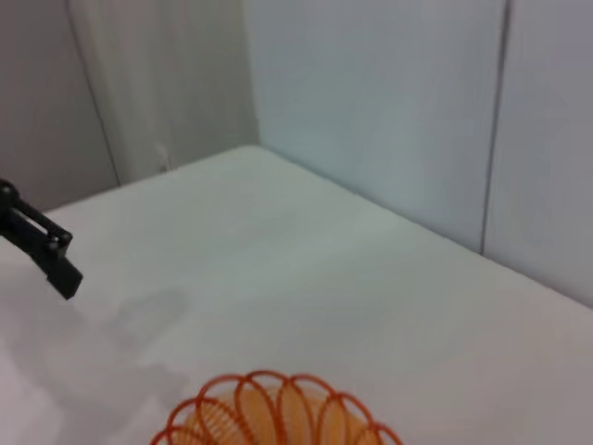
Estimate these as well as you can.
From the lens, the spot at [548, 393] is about 41 centimetres away.
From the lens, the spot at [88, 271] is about 58 centimetres away.
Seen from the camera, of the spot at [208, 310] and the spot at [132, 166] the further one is the spot at [132, 166].
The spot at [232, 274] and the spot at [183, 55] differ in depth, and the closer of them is the spot at [232, 274].
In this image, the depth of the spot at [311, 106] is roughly 69 centimetres.
